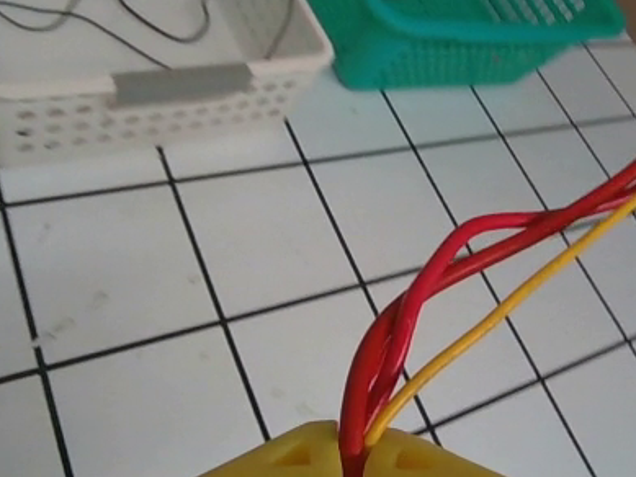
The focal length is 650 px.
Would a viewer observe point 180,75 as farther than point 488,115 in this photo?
No

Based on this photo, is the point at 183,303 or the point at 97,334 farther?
the point at 183,303

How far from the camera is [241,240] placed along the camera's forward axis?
0.414 metres

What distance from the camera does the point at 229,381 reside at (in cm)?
36.5

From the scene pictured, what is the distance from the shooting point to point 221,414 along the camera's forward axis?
13.93 inches

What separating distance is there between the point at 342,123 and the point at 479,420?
23.8cm

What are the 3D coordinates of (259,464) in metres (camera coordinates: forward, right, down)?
(0.079, -0.007, 0.027)

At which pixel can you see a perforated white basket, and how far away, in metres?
[61, 120], 0.353 metres

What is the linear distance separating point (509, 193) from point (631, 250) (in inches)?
4.89

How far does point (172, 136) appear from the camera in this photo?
16.50 inches

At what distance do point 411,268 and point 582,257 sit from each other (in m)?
0.166

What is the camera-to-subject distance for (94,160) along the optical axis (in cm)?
40.4

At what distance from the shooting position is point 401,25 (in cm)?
41.4

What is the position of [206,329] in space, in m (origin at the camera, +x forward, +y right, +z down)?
(0.376, -0.064, 0.052)

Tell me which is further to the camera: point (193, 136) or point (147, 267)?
point (193, 136)

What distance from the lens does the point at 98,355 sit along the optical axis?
34.6 centimetres

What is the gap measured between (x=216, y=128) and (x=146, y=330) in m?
0.146

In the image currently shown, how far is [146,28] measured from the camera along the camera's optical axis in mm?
471
